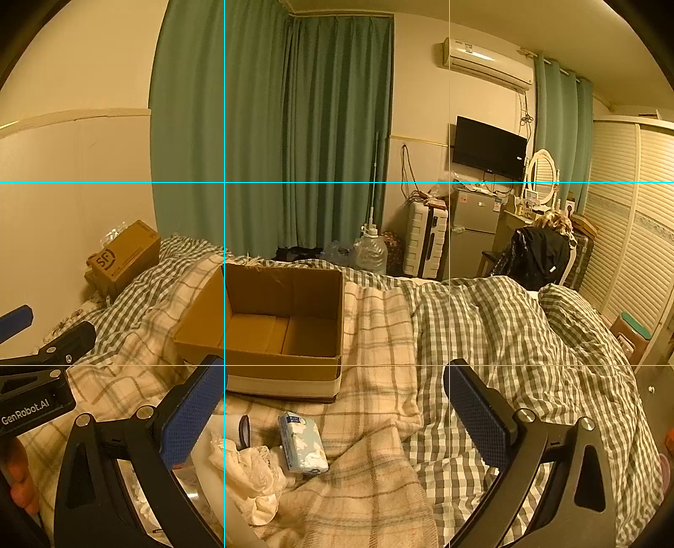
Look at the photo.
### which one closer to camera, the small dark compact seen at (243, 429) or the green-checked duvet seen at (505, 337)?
the small dark compact

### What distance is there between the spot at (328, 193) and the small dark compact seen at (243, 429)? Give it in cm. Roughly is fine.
~224 cm

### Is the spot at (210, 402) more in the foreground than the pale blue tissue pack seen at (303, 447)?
yep

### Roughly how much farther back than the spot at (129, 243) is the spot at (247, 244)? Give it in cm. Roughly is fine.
~123 cm

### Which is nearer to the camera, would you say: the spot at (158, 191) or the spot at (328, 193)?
the spot at (158, 191)

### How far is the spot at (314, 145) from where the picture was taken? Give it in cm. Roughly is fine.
~209 cm

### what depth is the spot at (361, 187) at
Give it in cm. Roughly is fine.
~224 cm

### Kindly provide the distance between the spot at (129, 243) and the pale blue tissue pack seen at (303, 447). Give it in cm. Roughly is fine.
~63 cm

